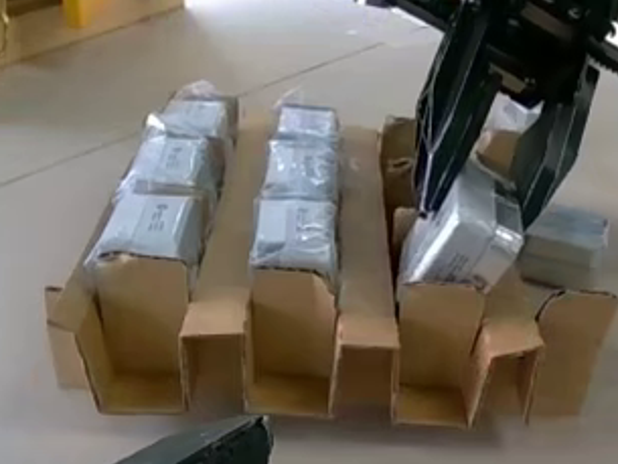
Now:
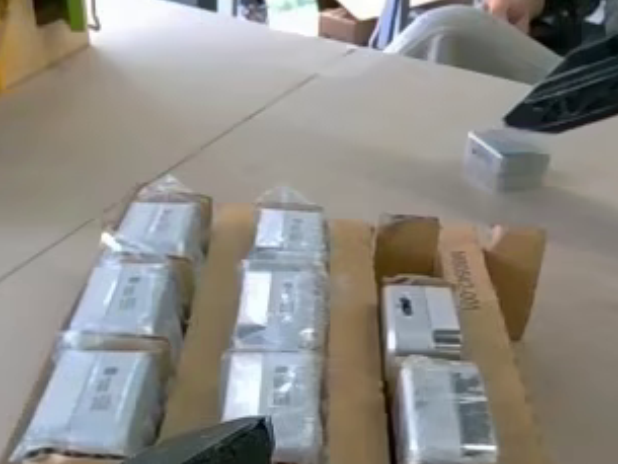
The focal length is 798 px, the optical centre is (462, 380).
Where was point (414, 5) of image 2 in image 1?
hidden
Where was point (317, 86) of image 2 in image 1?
[380, 51]
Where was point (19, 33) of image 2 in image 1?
out of view
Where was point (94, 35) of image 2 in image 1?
out of view
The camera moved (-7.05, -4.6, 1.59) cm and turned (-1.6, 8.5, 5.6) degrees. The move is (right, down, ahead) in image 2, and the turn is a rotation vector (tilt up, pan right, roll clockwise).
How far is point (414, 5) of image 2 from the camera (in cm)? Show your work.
Match in image 1: hidden, so can't triangulate
Depth by eye: about 128.8 cm
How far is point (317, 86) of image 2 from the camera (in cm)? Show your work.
Match in image 1: (380, 51)
Lens distortion: small
Corrected for the turn = (380, 51) rotated by (1.6, -8.5, -5.6) degrees = (221, 30)
Parallax in x = 221 - 317 = -96 px
Pixels from centre = 221 - 462 = -241 px
Depth = (focal length * move right - pixels from centre * move ahead) / parallax = (798 * (-7.05) - (-241) * 1.59) / (-96) = (-5625.9 - (-383.19)) / (-96) = -5242.71 / (-96) = 54.6 cm
